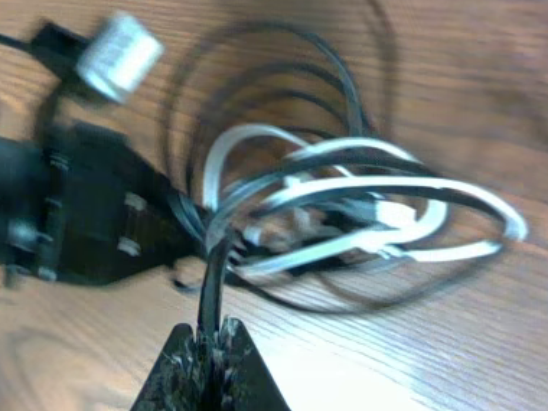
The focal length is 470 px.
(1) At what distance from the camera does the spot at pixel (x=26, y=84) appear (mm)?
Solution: 457 mm.
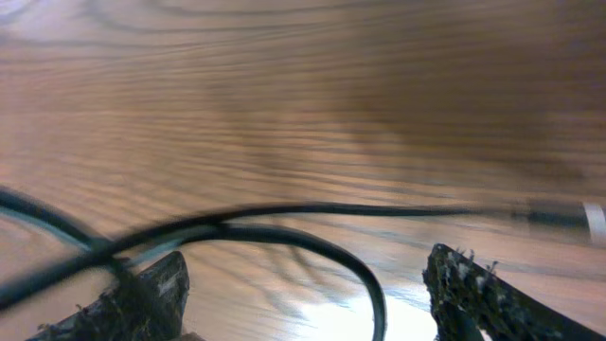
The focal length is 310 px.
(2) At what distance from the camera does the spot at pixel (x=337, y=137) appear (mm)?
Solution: 192 mm.
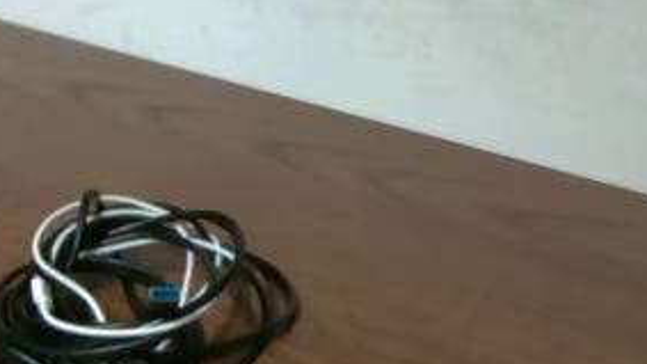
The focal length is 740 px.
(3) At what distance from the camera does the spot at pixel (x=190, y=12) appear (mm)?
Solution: 730 mm.
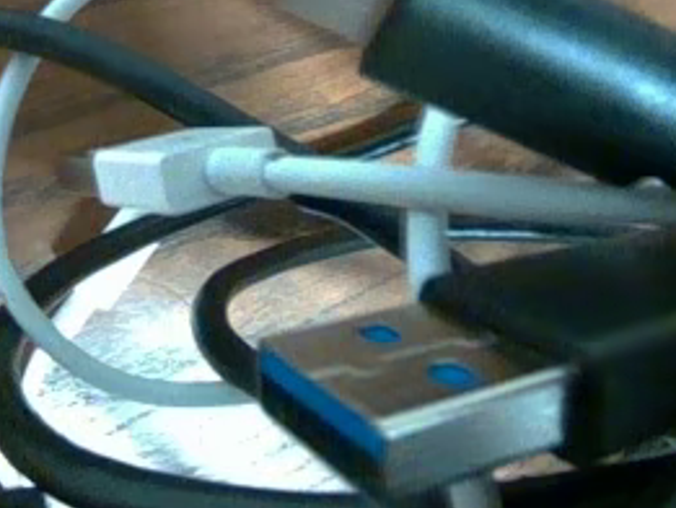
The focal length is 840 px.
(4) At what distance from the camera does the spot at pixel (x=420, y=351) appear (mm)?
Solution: 71 mm.
